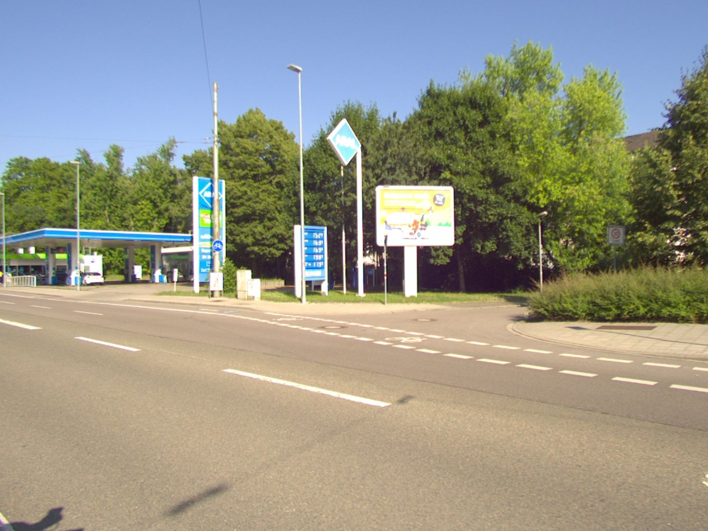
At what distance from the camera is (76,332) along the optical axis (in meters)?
13.3

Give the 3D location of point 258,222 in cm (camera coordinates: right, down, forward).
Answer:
(-856, -381, 4511)

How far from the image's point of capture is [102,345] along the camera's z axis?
1036cm

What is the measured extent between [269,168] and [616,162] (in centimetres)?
3377

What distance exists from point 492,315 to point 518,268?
686 inches

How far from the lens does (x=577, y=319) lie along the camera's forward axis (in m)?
13.6

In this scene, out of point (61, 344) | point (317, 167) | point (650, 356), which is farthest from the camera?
point (317, 167)

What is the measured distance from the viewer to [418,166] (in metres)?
25.6

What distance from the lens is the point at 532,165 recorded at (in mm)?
28287

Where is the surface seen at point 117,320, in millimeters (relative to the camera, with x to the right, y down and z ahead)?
(-8218, 1843, 17540)

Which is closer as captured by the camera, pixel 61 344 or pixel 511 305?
pixel 61 344

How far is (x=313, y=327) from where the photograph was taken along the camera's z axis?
1438cm

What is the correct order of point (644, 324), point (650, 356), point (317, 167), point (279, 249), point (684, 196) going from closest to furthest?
1. point (650, 356)
2. point (644, 324)
3. point (684, 196)
4. point (317, 167)
5. point (279, 249)

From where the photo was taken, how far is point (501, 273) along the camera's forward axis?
3432 centimetres

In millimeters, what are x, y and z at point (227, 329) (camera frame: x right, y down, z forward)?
(-3516, 1731, 13936)

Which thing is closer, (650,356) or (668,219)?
(650,356)

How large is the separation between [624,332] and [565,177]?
17.8m

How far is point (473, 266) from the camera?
3646 centimetres

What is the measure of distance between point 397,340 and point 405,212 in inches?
536

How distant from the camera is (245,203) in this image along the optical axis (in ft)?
139

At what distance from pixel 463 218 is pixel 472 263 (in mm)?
6227

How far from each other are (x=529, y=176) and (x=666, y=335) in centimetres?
1671

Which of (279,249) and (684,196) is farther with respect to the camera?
(279,249)
